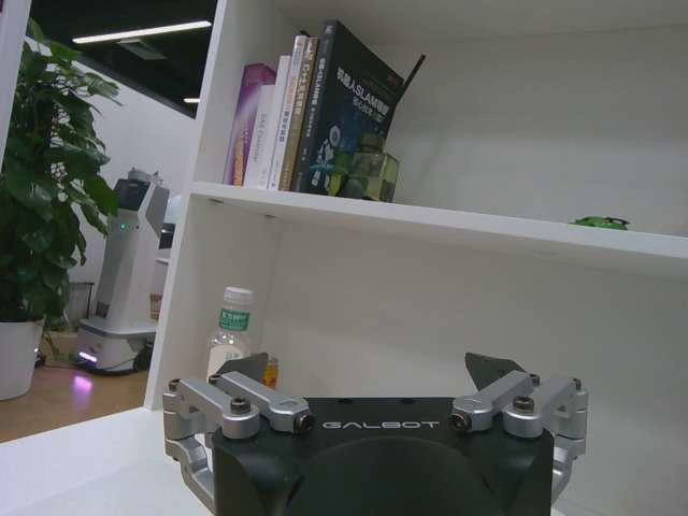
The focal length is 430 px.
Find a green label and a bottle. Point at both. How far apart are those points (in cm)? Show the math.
Green label: at (232, 321), depth ~ 59.2 cm
Bottle: at (228, 344), depth ~ 58.3 cm
Offset in the image plane ~ 3.0 cm
Depth offset = 59.2 - 58.3 = 0.9 cm
Distance = sqrt(offset in the image plane**2 + depth offset**2) = sqrt(3.0**2 + 0.9**2) = 3.1 cm
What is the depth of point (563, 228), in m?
0.40
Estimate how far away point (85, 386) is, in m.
2.45
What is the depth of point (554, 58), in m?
0.63
